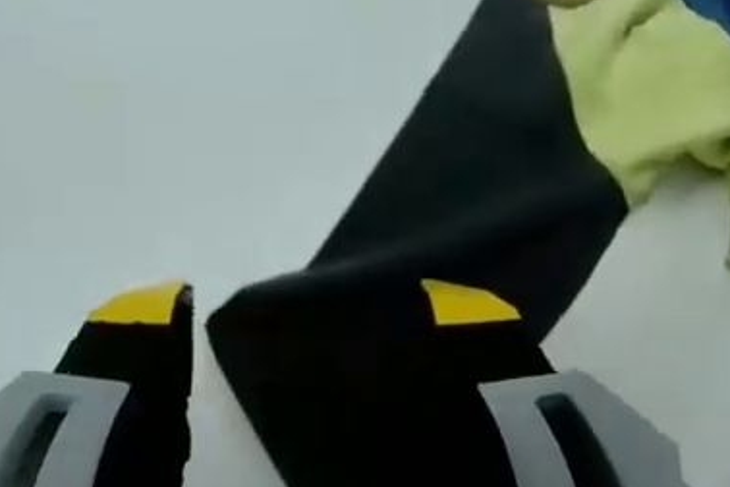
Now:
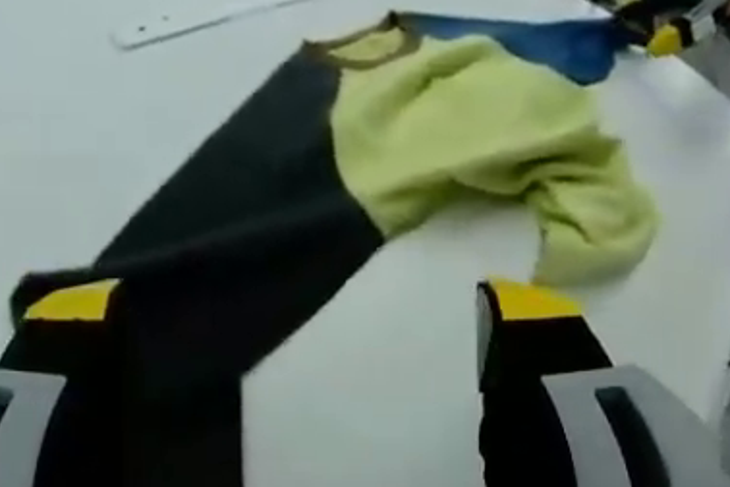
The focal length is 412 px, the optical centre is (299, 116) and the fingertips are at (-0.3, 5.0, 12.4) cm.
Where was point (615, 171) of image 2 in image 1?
out of view
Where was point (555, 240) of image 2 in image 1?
out of view
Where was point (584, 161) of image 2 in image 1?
out of view
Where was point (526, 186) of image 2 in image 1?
out of view
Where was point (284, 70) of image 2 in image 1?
[489, 1]
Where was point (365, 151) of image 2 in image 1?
[599, 106]
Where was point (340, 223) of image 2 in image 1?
[595, 195]
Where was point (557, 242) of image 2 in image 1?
out of view
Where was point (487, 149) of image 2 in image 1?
[716, 122]
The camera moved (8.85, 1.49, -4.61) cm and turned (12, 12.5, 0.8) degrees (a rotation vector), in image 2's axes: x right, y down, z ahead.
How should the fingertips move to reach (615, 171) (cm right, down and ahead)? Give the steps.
Match in image 1: out of view, so can't triangulate
Estimated depth ≈ 22.8 cm
Right of the camera ≈ 22.5 cm
Down from the camera ≈ 3.9 cm
Offset = (right, down, depth) - fingertips = (22.5, 3.9, 22.8) - (-0.3, 5.0, 12.4) = (22.8, -1.1, 10.4) cm
Between the fingers? no
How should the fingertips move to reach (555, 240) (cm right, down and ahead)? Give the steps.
Match in image 1: out of view, so can't triangulate
Estimated depth ≈ 20.1 cm
Right of the camera ≈ 15.1 cm
Down from the camera ≈ 7.3 cm
Offset = (right, down, depth) - fingertips = (15.1, 7.3, 20.1) - (-0.3, 5.0, 12.4) = (15.4, 2.3, 7.7) cm
Between the fingers? no
